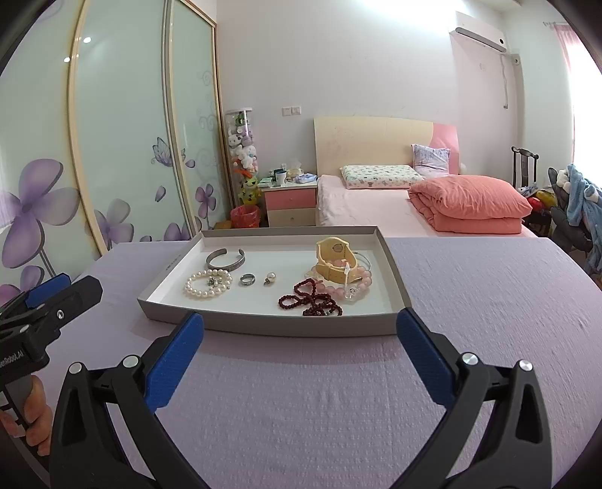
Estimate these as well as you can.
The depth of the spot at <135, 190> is 97.0 cm.
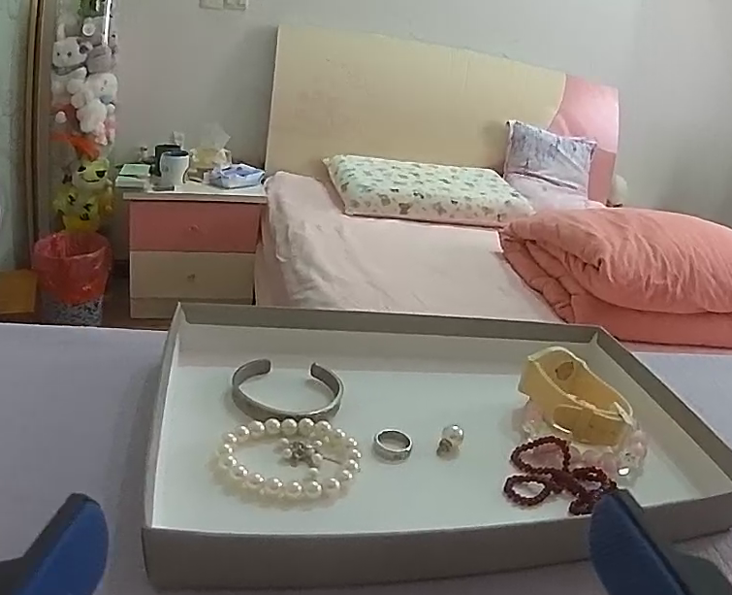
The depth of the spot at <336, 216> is 179.8 cm.
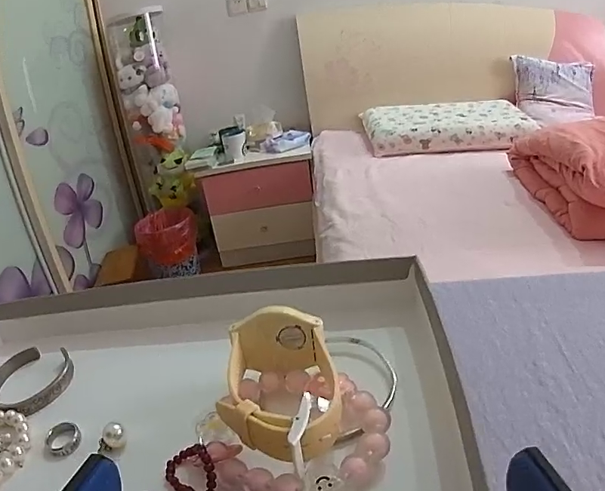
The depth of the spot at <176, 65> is 198.1 cm.
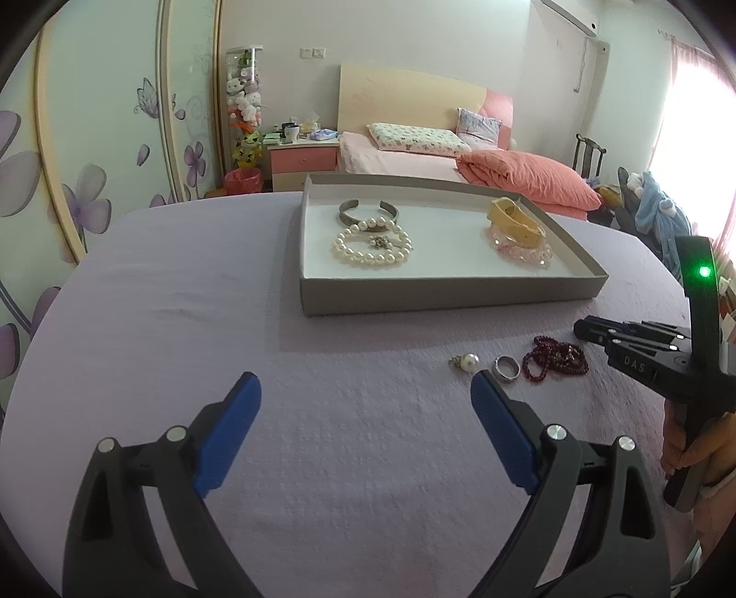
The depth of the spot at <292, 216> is 30.9 cm.
